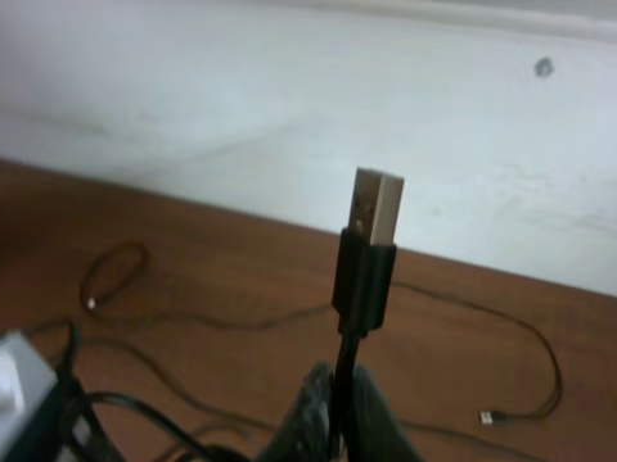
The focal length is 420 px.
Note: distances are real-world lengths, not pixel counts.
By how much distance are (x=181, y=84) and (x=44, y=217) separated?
1.305 ft

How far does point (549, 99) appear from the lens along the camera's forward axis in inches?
16.48

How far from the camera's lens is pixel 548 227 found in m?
0.542

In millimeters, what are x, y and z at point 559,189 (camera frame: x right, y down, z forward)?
(314, -52, 492)

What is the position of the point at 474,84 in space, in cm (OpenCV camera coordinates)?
(18.1, -16.0, 43.8)

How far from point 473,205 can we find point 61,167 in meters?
0.790

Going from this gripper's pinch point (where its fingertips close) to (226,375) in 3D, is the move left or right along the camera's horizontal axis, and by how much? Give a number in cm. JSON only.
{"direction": "left", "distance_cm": 11.5}

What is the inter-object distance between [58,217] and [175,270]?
0.883 feet

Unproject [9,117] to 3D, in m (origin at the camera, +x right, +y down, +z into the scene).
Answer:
(-0.542, -0.208, 0.807)

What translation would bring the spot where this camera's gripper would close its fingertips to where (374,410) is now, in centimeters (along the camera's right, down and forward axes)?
(0.3, -0.5, -2.6)

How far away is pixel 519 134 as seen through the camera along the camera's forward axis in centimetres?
46.0

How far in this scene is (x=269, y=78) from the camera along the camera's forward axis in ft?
1.754

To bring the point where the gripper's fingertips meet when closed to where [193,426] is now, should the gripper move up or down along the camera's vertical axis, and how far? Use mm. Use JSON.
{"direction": "down", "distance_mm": 207}

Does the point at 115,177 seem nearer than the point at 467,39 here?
No

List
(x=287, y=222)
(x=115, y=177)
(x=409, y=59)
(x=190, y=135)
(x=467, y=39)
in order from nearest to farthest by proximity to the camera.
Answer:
1. (x=467, y=39)
2. (x=409, y=59)
3. (x=190, y=135)
4. (x=287, y=222)
5. (x=115, y=177)

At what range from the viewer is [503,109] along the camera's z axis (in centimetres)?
44.6

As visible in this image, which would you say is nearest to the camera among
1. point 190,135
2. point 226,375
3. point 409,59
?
point 409,59

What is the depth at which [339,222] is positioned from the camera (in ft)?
2.261

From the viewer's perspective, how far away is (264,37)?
1.623 ft

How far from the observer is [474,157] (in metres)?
0.504

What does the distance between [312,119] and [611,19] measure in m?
0.339

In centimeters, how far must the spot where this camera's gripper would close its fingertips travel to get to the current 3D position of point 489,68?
42.5

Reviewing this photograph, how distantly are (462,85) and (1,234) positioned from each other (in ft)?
2.588

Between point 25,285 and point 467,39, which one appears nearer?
point 467,39

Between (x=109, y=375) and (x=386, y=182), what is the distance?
60.6cm

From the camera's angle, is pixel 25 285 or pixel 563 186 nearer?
pixel 563 186

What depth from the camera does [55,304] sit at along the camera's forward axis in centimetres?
66.2
